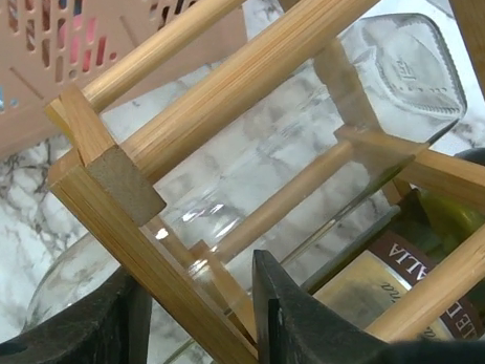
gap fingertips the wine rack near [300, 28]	7.6 centimetres
